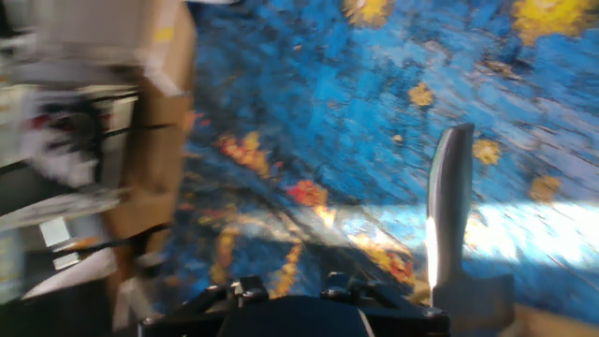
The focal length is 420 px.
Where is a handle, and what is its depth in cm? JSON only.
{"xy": [450, 177], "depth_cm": 30.8}
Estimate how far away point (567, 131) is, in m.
0.320
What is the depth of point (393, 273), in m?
0.451
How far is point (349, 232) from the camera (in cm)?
49.0
